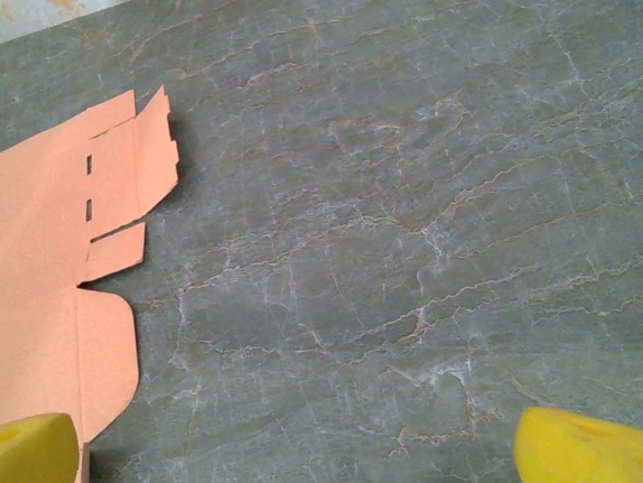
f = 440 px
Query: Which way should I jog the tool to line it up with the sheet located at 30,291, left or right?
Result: Left
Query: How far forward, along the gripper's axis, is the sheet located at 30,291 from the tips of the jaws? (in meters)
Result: Around 0.200 m
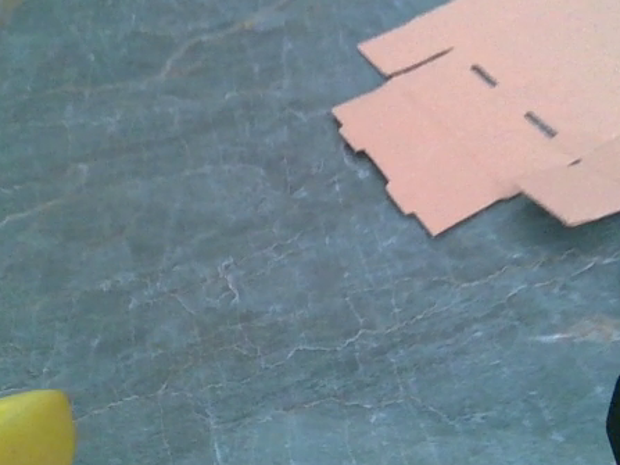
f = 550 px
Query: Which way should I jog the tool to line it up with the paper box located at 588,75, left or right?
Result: Right
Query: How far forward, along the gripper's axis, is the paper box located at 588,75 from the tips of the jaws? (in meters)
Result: Around 0.229 m
